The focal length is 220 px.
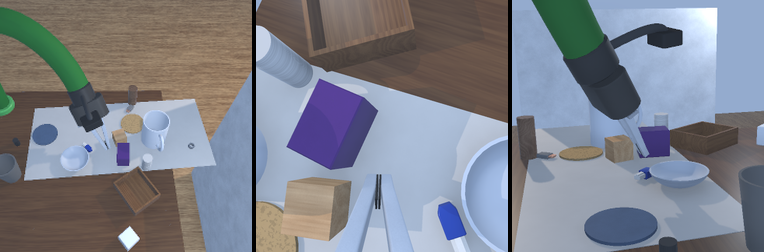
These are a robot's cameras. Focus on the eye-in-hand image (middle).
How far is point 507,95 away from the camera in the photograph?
0.645 feet

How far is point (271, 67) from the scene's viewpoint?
0.186 metres

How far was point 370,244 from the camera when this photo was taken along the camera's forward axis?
202 mm

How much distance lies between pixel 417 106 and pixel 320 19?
0.136 meters

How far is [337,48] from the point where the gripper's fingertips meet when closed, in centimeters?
11.8

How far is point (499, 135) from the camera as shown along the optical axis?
193 millimetres

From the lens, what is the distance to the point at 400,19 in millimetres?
222

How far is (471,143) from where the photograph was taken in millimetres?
196

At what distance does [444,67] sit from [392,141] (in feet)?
0.282

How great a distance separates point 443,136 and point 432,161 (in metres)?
0.025

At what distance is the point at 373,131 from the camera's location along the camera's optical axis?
21.5 centimetres

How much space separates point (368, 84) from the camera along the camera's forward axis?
22.3 cm

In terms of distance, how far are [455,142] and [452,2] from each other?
137mm

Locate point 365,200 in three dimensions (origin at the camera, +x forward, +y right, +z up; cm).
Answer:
(15.9, -1.1, -5.2)

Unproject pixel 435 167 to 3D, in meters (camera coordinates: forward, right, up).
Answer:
(0.199, 0.048, -0.037)

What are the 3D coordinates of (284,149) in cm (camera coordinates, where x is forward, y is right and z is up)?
(23.1, -9.9, -2.4)

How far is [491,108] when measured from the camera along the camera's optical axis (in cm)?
19.8

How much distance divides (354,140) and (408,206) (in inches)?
3.06

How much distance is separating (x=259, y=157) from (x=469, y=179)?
195 mm
